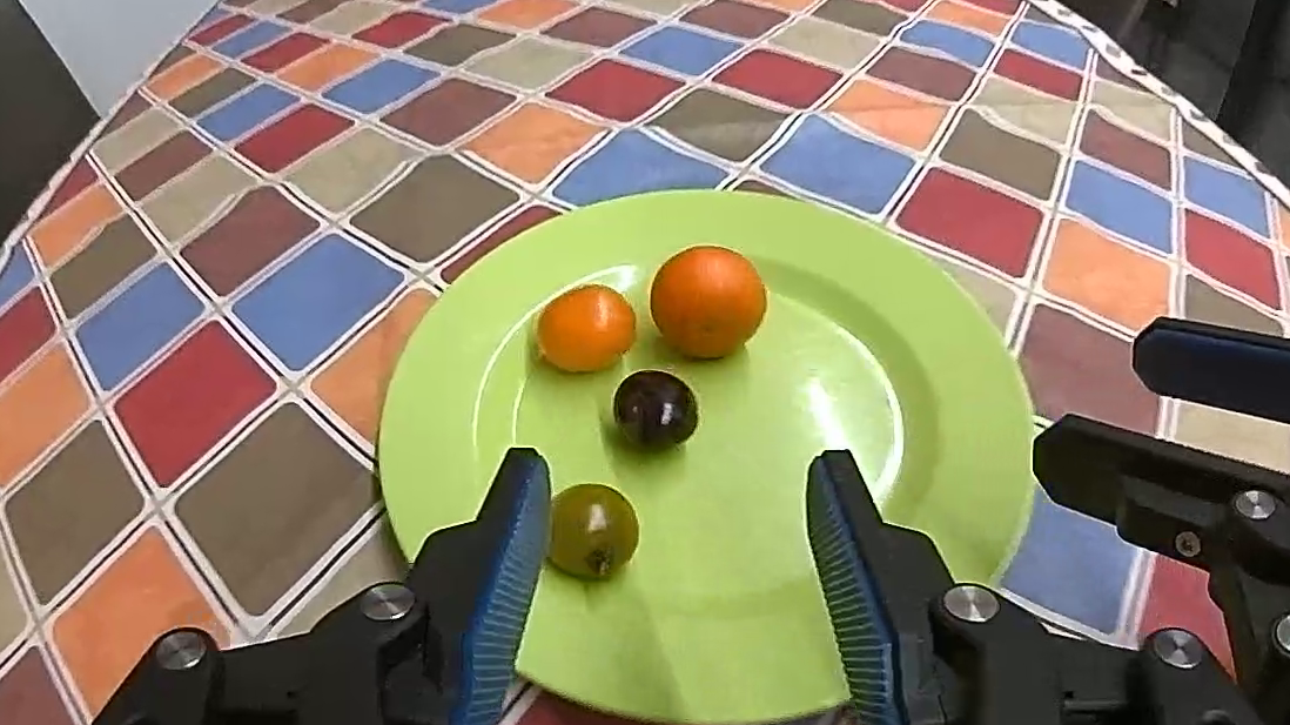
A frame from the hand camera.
the small orange fruit located at (709, 294) breadth - 40 millimeters
the green plate located at (872, 357) distance from the small orange fruit located at (709, 294) - 70 millimeters
depth reading for the green plate - 265 millimeters
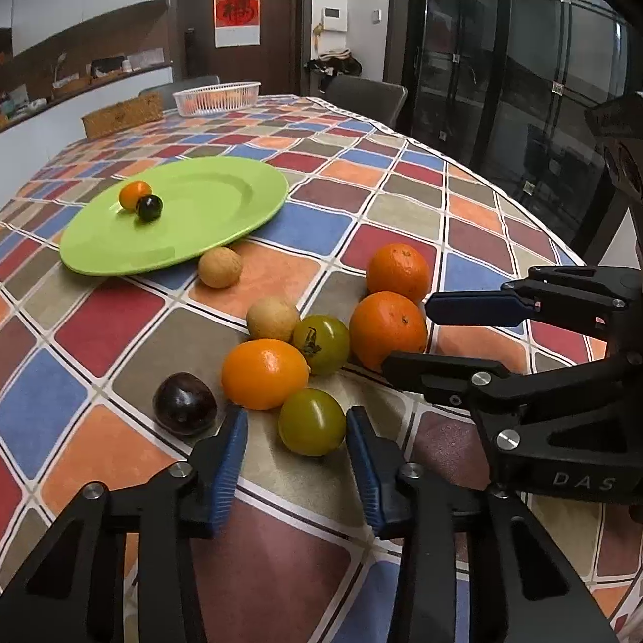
the wicker box located at (141, 110) distance from the small orange fruit located at (262, 371) - 975 millimeters
depth reading for the green plate - 264 millimeters
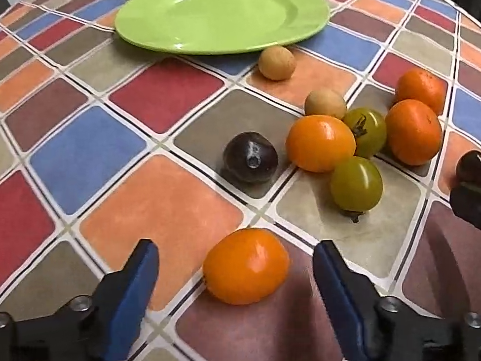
the green plate located at (220, 13) distance from the small orange fruit located at (248, 262) - 272 millimeters
depth reading for the green plate - 295 millimeters
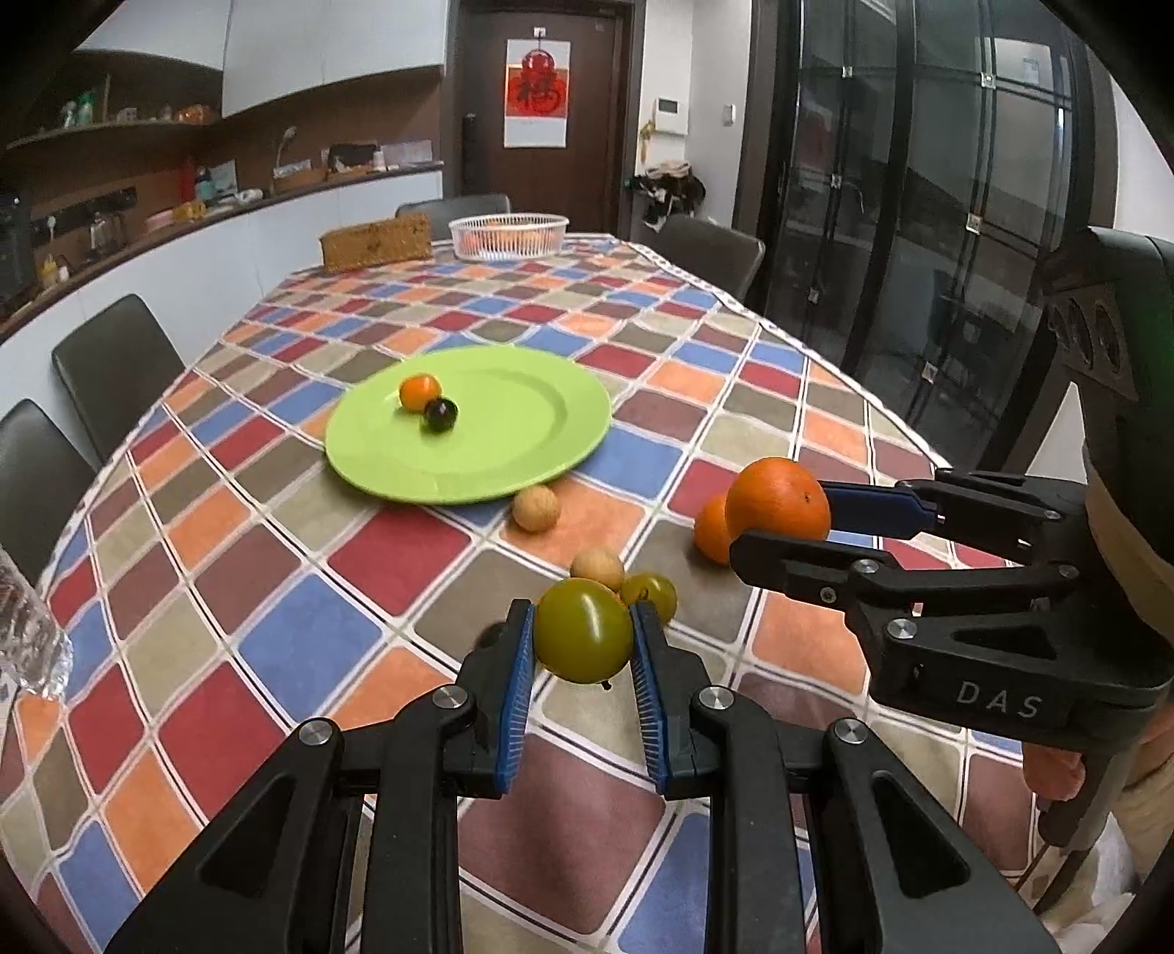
the small orange fruit located at (772, 494) distance from the wicker box located at (393, 240) - 1002 millimeters
depth reading for the small orange fruit located at (772, 494) - 140 millimeters
